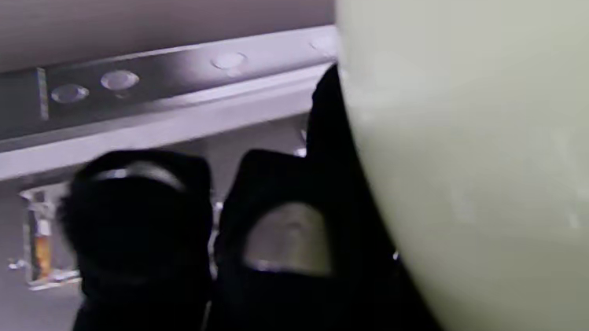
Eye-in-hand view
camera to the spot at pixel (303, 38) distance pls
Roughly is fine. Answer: 434 mm
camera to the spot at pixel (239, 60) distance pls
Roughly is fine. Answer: 415 mm
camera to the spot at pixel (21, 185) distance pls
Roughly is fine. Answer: 348 mm
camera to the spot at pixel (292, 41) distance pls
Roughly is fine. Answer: 430 mm
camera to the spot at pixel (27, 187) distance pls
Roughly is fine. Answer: 349 mm
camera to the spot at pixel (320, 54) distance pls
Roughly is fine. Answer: 432 mm
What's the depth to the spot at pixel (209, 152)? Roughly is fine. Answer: 381 mm
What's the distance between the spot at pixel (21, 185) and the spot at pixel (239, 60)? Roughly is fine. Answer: 211 mm
